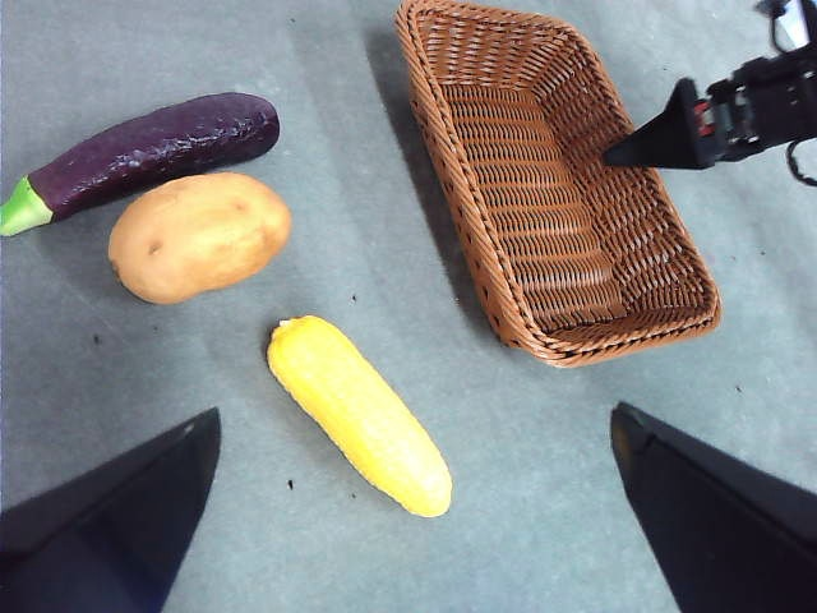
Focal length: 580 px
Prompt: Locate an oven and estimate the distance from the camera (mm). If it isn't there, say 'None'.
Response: None

Prompt: Where in the image can you see a purple eggplant? If it isn't there, say 'None'.
Response: [155, 152]

Prompt: For a 20 mm opening, is the yellow corn cob narrow enough? True or false? If it isn't there, say 'None'.
Response: false

Prompt: Find the potato and give the pixel. If it isn't there, say 'None'.
Response: [198, 235]

Prompt: Do you have the wicker basket in sight? True or false?
Response: true

